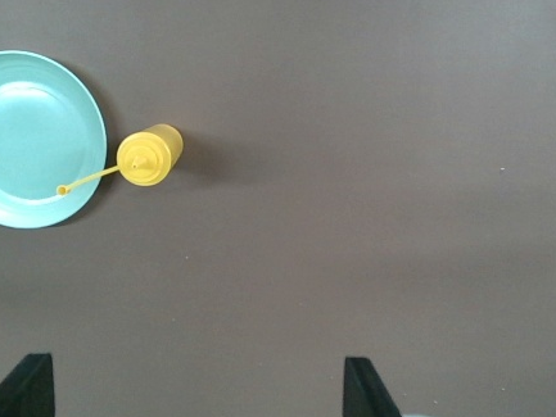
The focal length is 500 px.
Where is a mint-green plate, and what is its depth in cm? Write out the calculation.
Position in the image: (19, 132)
Edges: (19, 51), (19, 227)
Apparent span = 227 - 51 = 176 px
Actual span ≈ 19.9 cm
Depth = focal length * actual span / apparent span = 500 * 19.9 / 176 = 56.5 cm
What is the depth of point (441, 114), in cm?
56.0
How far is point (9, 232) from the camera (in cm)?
60.0
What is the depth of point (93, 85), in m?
0.563
